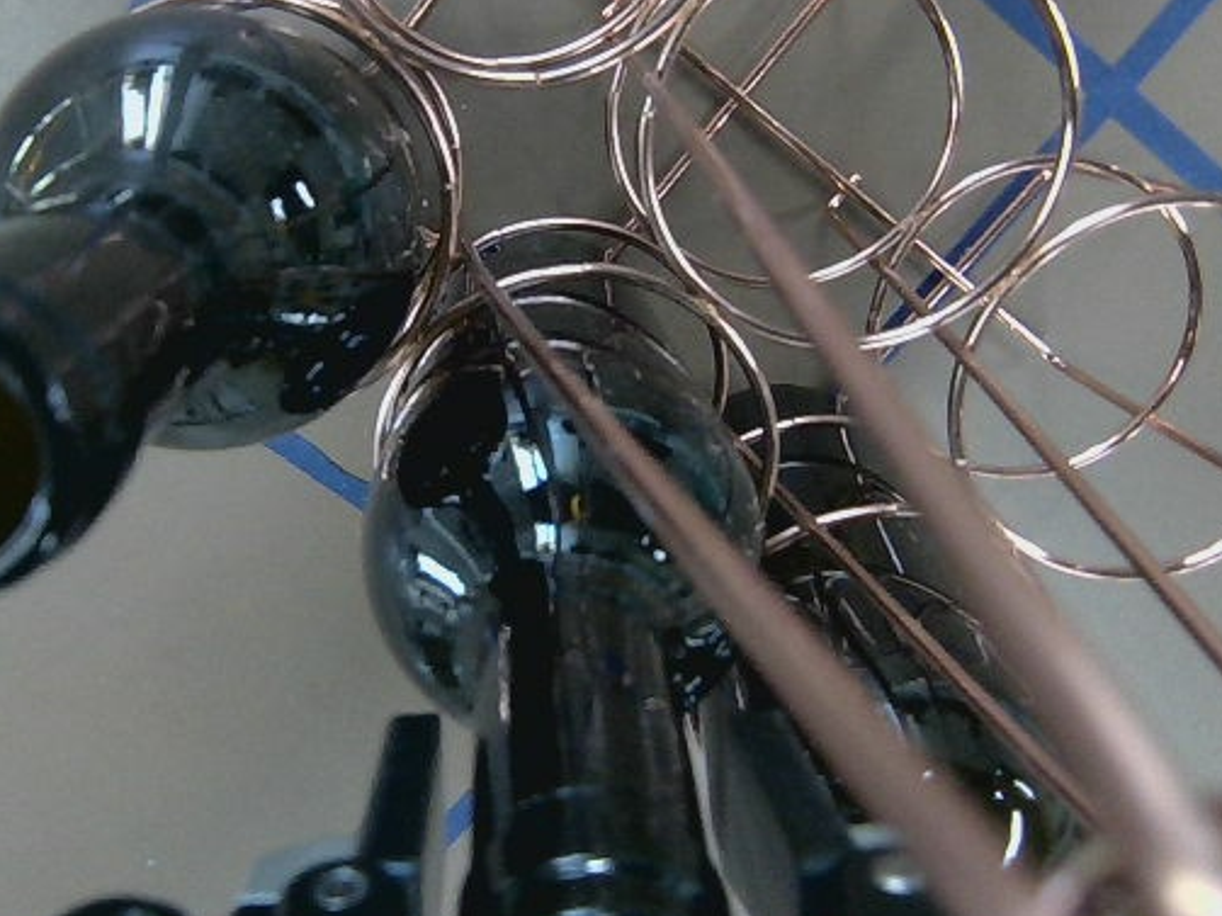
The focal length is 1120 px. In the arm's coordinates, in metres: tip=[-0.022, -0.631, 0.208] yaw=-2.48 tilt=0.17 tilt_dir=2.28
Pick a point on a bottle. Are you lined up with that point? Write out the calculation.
Bottle: at (188, 266)
Going straight down, the gripper lands at: (536, 381)
Gap right in the picture ~ -0.052 m
Gap up in the picture ~ 0.073 m
Picture right, in the arm's axes = (cos(yaw), sin(yaw)) = (cos(-2.48), sin(-2.48)) = (-0.789, -0.614)
Picture up, in the arm's axes = (-sin(yaw), cos(yaw)) = (0.614, -0.789)
Move = gap right * picture right + gap up * picture up = -0.052 * (-0.789, -0.614) + 0.073 * (0.614, -0.789) = (0.086, -0.026) m
Goal = tip + move = (-0.022, -0.631) + (0.086, -0.026) = (0.064, -0.657) m
Length of the move = sqrt(0.086**2 + (-0.026)**2) = 0.090 m
Lined up (within 0.02 m)? 0.090 >= 0.02, so no
